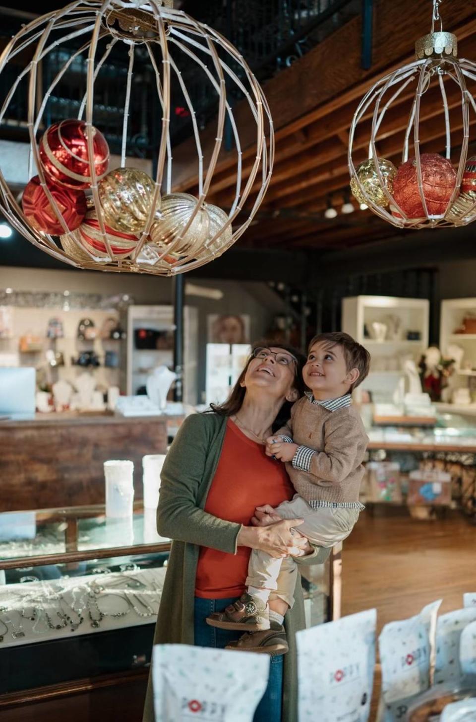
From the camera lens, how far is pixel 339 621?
4.12 ft

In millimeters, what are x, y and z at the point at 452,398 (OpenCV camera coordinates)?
(2578, 449, 7633)

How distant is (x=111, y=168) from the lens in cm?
566

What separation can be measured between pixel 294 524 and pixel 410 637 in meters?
0.50

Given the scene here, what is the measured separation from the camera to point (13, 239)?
24.1ft

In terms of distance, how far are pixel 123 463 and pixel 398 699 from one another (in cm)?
167

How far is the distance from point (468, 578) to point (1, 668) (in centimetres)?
351

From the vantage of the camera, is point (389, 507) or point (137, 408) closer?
point (137, 408)

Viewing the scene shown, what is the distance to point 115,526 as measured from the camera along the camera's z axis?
2.58 meters

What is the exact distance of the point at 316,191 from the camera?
5.73 metres

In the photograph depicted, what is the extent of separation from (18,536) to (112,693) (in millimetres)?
683

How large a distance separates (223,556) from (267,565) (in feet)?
0.46

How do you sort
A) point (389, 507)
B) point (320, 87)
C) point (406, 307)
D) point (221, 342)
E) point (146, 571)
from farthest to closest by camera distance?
point (221, 342) > point (406, 307) > point (389, 507) > point (320, 87) > point (146, 571)

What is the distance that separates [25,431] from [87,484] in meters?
0.48

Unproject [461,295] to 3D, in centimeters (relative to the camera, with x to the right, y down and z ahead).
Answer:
(304, -89, 865)

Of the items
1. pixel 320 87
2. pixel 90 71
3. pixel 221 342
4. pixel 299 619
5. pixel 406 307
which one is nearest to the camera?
pixel 90 71

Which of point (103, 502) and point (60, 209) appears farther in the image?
point (103, 502)

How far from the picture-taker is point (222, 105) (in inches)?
48.6

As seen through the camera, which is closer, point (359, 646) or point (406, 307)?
point (359, 646)

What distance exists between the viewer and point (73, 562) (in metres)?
2.41

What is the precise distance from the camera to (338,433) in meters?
1.84

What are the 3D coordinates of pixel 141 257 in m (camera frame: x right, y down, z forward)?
(-0.22, -0.24, 1.46)

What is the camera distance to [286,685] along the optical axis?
182 centimetres
